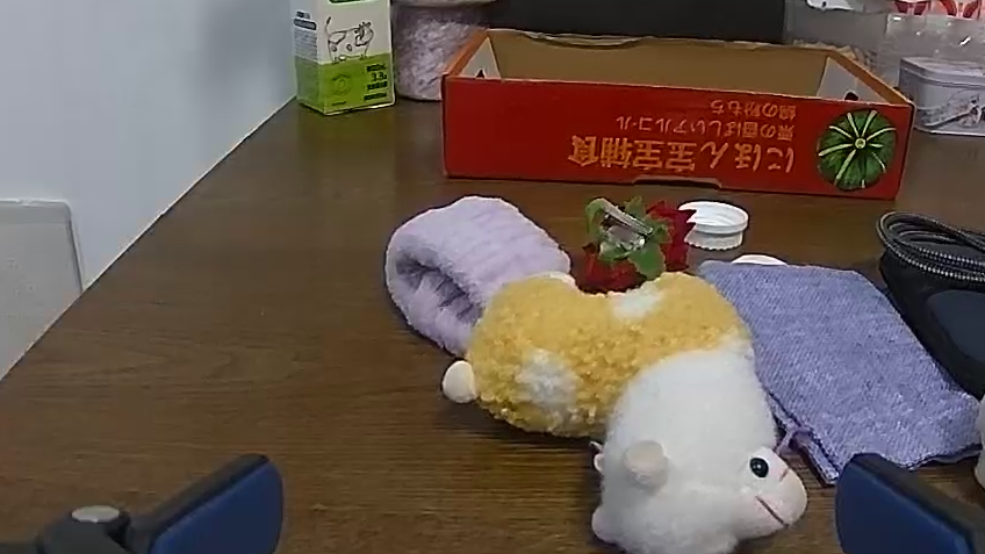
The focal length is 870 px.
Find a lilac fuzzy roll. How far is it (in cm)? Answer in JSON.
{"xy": [455, 271], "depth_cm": 35.9}
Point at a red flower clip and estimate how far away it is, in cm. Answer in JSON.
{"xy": [630, 247], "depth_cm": 41.2}
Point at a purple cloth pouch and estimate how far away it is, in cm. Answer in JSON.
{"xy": [833, 364], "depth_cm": 35.1}
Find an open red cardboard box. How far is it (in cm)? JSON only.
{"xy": [676, 126], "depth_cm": 57.2}
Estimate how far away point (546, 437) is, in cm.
32.1
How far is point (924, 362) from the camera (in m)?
0.359
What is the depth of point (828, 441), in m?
0.304
